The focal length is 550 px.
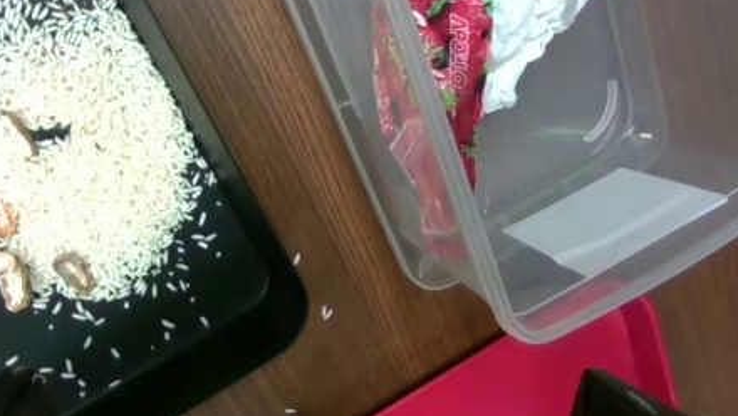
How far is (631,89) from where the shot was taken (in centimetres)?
34.1

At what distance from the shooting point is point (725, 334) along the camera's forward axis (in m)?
0.43

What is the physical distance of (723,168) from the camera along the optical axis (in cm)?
28.3

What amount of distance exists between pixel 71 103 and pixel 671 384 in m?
0.41

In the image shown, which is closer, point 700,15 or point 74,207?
point 74,207

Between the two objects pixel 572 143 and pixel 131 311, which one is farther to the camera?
pixel 572 143

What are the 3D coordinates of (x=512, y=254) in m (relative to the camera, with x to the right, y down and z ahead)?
(0.073, 0.024, 0.289)

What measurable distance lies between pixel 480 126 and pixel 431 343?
0.13 m

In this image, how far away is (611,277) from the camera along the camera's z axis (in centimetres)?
24.0

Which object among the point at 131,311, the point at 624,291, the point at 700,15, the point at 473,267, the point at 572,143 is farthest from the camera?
the point at 572,143

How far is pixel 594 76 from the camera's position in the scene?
33.1cm

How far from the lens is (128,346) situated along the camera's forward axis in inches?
10.14

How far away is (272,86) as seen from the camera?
0.26m

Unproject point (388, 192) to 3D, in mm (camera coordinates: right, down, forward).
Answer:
(9, -9, 294)

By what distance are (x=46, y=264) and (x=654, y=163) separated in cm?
33.7

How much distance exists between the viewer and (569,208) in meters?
0.31

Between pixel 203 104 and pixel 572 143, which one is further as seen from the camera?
pixel 572 143

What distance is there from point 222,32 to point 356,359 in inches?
7.49

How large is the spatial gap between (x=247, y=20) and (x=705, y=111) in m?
0.25

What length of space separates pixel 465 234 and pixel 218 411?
17.5 cm

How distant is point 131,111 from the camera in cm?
23.6

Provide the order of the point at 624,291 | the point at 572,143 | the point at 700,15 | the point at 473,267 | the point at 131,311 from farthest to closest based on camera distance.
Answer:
the point at 572,143, the point at 700,15, the point at 131,311, the point at 624,291, the point at 473,267

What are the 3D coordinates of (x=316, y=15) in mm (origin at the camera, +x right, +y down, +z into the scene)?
(-26, -93, 263)
